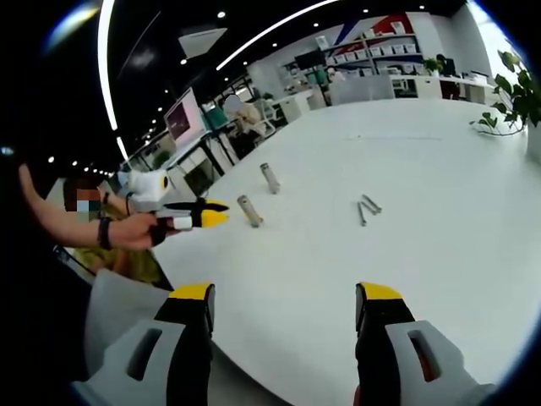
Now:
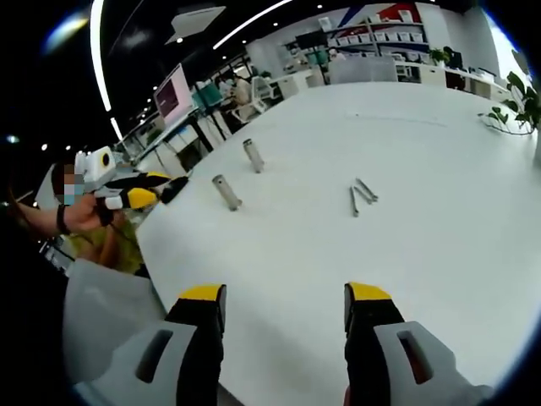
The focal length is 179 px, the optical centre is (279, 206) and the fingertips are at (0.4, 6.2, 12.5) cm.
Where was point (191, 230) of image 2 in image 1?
[217, 246]
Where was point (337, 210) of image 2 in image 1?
[346, 223]
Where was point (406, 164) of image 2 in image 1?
[404, 179]
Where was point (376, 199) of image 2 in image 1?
[380, 210]
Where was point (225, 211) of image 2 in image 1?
[247, 228]
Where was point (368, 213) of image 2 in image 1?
[374, 224]
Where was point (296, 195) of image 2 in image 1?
[311, 212]
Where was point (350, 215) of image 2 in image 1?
[358, 226]
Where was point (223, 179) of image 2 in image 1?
[247, 199]
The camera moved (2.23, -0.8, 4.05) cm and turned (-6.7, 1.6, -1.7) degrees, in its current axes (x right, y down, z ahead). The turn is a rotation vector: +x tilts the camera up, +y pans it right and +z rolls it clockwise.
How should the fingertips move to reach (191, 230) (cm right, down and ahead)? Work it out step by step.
Same point in image 1: (217, 246)
Lens distortion: too large to triangulate
Estimated depth ≈ 30.7 cm
Right of the camera ≈ -16.7 cm
Down from the camera ≈ 4.5 cm
From the fingertips = (right, down, depth) − fingertips = (-16.7, 4.5, 30.7) − (0.4, 6.2, 12.5) = (-17.1, -1.7, 18.2) cm
Between the fingers? no
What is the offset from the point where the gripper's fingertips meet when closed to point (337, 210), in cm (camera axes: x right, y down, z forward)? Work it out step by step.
Same point in image 1: (346, 223)
Lens distortion: small
Corrected for the turn = (346, 223) rotated by (6.7, -1.6, 1.7) degrees = (340, 204)
Disparity in y = 204 − 210 = -6 px, too small to triangulate
Estimated depth ≈ 21.7 cm
Right of the camera ≈ 7.2 cm
Down from the camera ≈ 0.5 cm
From the fingertips = (right, down, depth) − fingertips = (7.2, 0.5, 21.7) − (0.4, 6.2, 12.5) = (6.8, -5.7, 9.2) cm
Between the fingers? no
